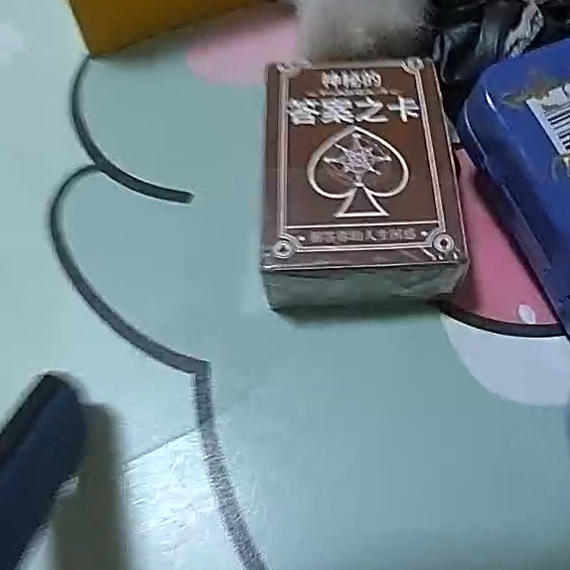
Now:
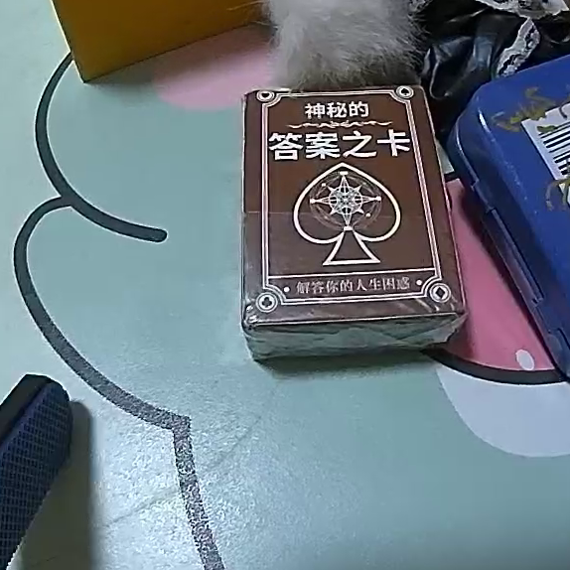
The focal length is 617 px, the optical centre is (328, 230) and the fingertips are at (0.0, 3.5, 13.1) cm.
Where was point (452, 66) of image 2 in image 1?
[461, 50]
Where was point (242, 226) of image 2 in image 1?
[262, 183]
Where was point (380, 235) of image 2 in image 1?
[389, 191]
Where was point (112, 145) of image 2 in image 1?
[143, 114]
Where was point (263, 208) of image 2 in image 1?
[281, 166]
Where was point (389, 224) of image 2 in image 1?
[398, 181]
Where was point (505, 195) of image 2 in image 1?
[512, 168]
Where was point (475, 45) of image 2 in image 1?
[482, 30]
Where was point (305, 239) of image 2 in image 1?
[319, 194]
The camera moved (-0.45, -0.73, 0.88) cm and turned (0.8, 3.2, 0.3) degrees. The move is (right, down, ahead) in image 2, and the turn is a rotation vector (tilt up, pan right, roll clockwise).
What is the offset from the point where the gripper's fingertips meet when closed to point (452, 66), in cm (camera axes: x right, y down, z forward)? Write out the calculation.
Match in image 1: (461, 50)
Lens distortion: too large to triangulate
Depth by eye ≈ 14.1 cm
Right of the camera ≈ 2.9 cm
Down from the camera ≈ -3.9 cm
Offset = (right, down, depth) - fingertips = (2.9, -3.9, 14.1) - (0.0, 3.5, 13.1) = (2.9, -7.4, 1.0) cm
Is that point where the fingertips would close? no
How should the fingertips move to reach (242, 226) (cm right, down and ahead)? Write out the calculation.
Match in image 1: (262, 183)
Lens distortion: small
Without the rotation = (262, 183) rotated by (-0.8, -3.2, -0.3) degrees = (227, 192)
Parallax in y = 192 - 226 = -34 px
Pixels from centre = 192 - 230 = -38 px
Depth = (focal length · move down - pixels from centre · move ahead) / parallax = (617 · (-0.73) - (-38) · 0.88) / (-34) = (-450.41 - (-33.44)) / (-34) = -416.97 / (-34) = 12.3 cm
Right of the camera = (x - centre x) · depth / focal length = (242 - 328) · 12.3 / 617 = -1.7 cm
Down from the camera = (y - centre y) · depth / focal length = (226 - 230) · 12.3 / 617 = -0.1 cm
Offset = (right, down, depth) - fingertips = (-1.7, -0.1, 12.3) - (0.0, 3.5, 13.1) = (-1.7, -3.6, -0.8) cm
Is that point where the fingertips would close? no
